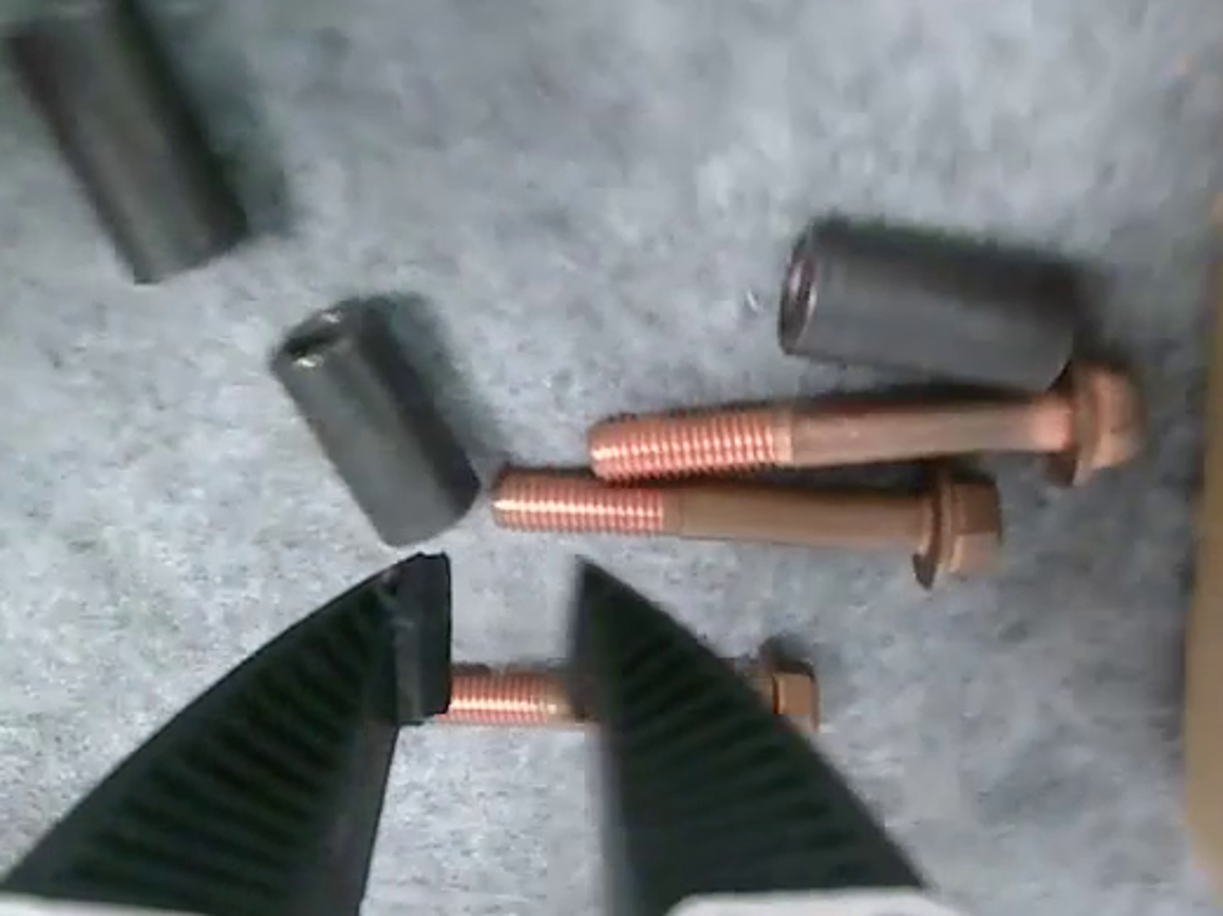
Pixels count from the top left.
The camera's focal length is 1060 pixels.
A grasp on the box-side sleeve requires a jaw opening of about 19 millimetres.
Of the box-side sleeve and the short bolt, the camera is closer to the box-side sleeve.
